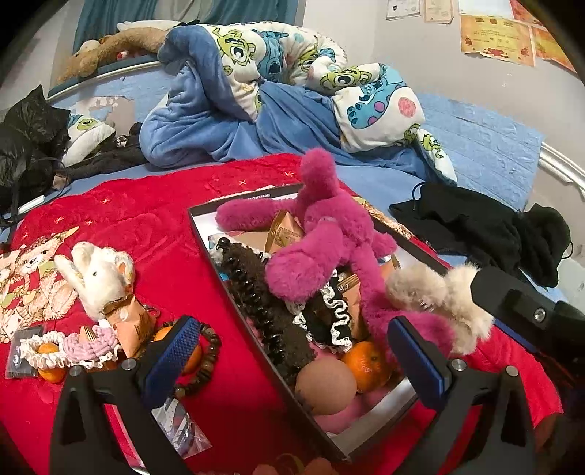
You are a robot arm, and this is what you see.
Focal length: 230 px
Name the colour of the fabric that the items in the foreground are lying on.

They are lying on red fabric.

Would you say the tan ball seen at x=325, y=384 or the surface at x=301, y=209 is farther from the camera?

the surface at x=301, y=209

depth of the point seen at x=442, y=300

roughly 12.0cm

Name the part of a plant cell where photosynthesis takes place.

The chloroplast

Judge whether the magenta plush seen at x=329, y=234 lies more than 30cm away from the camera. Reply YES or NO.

NO

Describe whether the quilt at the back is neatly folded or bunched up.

The quilt is bunched up in a loose heap.

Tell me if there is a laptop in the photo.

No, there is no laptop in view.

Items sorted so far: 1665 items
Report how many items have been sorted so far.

1665 items

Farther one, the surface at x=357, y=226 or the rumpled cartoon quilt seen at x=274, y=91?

the rumpled cartoon quilt seen at x=274, y=91

